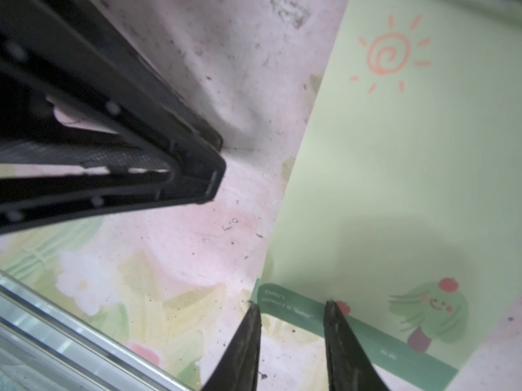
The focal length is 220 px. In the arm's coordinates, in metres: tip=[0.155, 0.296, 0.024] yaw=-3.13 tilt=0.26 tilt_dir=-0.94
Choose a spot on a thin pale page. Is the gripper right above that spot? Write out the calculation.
Thin pale page: pixel (498, 166)
Going straight down, the gripper lands at: (292, 313)
Offset right in the image ≈ 0.065 m
Offset up in the image ≈ 0.064 m
Image right, in the arm's axes = (cos(yaw), sin(yaw)) = (cos(-3.13), sin(-3.13)) = (-1.000, -0.012)
Image up, in the arm's axes = (-sin(yaw), cos(yaw)) = (0.012, -1.000)
Move = offset right * image right + offset up * image up = 0.065 * (-1.000, -0.012) + 0.064 * (0.012, -1.000) = (-0.064, -0.065) m
New position = tip + move = (0.155, 0.296) + (-0.064, -0.065) = (0.091, 0.231) m
Length of the move = sqrt((-0.064)^2 + (-0.065)^2) = 0.091 m
Lined up (within 0.02 m)? 0.091 >= 0.02, so no
